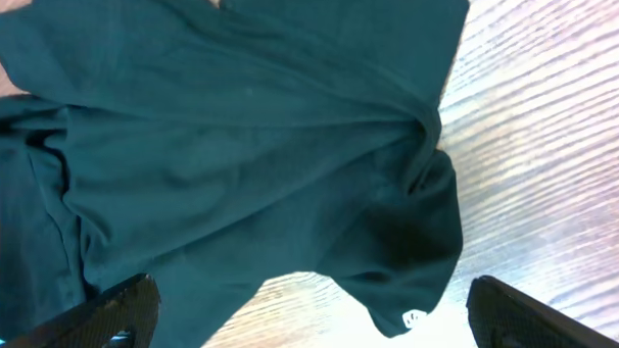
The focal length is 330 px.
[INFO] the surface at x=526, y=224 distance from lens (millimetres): 241
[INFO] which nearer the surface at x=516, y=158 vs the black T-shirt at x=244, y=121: surface at x=516, y=158
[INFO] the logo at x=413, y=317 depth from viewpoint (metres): 0.254
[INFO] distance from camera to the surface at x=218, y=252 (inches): 11.6
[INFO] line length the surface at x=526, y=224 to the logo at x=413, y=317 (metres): 0.110
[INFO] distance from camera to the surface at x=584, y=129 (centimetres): 22.3
